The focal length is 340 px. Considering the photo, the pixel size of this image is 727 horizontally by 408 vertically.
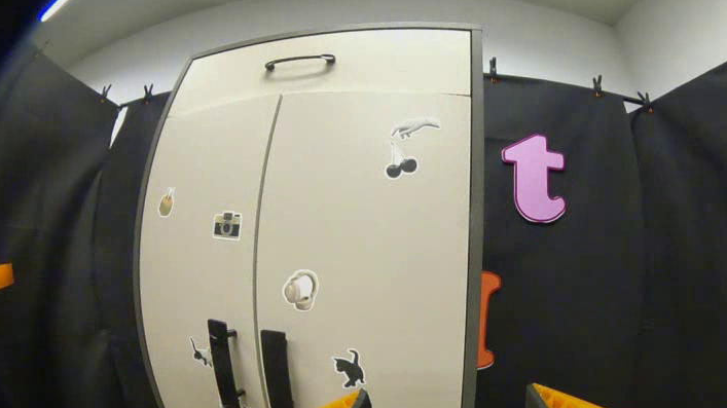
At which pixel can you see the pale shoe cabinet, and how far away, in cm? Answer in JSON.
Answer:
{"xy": [317, 269], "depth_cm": 39.1}

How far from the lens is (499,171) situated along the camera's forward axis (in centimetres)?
83.8

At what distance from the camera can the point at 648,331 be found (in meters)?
0.586

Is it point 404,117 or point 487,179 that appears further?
point 487,179

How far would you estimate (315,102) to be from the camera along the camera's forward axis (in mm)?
481

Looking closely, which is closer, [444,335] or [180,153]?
[444,335]

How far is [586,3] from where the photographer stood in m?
1.762

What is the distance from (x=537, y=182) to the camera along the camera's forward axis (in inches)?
31.54

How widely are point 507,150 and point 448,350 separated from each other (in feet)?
2.272

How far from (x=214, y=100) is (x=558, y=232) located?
2.867 ft

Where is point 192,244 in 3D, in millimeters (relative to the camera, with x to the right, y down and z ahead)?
(-263, 59, 447)

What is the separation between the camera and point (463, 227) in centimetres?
38.8

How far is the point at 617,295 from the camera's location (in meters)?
0.653

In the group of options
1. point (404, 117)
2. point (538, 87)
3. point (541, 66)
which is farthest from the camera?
point (541, 66)

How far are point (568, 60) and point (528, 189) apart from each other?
5.607ft

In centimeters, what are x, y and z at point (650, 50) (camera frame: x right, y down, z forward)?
(186.4, -134.5, 139.5)

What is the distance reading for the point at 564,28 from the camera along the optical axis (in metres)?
1.845

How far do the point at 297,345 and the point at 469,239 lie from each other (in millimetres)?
262
